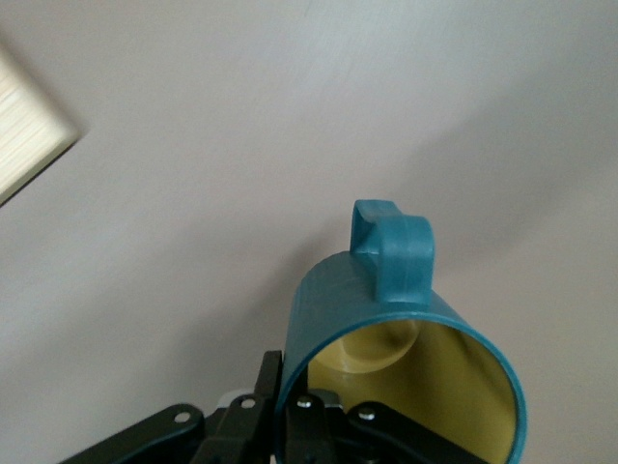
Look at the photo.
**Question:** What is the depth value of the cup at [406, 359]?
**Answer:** 7.6 inches

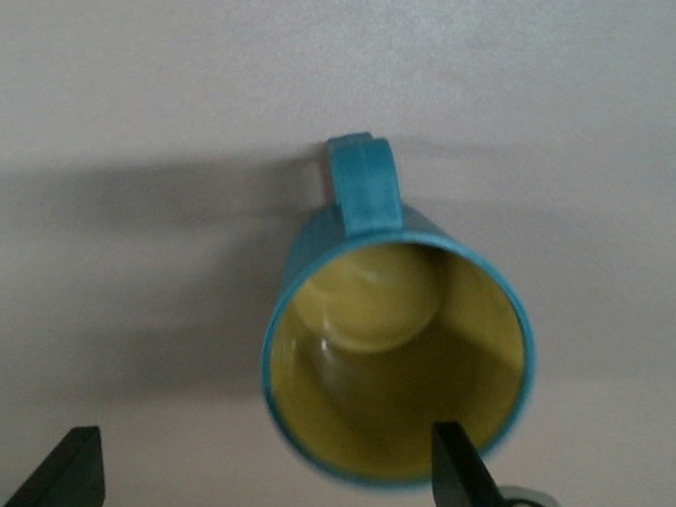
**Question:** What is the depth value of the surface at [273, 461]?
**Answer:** 10.8 inches

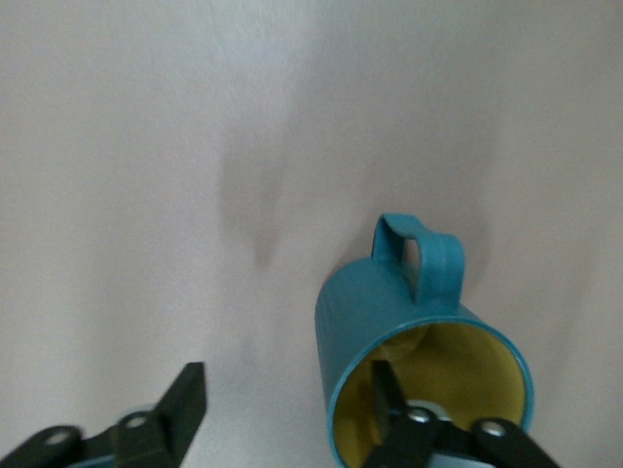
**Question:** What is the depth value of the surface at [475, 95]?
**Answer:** 8.2 inches

